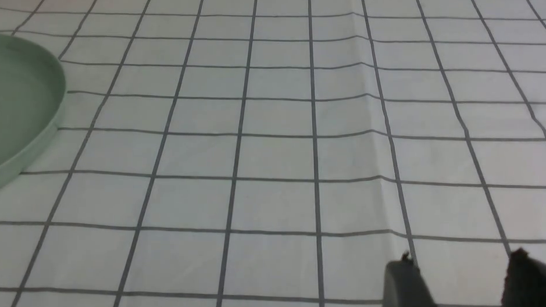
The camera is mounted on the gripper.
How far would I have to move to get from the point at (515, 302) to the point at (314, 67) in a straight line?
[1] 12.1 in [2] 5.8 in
[1] 12.1 in
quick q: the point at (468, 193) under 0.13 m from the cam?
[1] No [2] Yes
[1] No
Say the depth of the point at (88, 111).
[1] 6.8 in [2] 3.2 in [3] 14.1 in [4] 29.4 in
[3] 14.1 in
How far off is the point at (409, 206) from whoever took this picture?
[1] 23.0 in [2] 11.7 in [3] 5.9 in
[2] 11.7 in
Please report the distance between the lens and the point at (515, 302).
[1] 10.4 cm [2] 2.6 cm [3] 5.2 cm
[1] 10.4 cm
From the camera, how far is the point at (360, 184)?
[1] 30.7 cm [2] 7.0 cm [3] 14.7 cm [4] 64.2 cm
[1] 30.7 cm
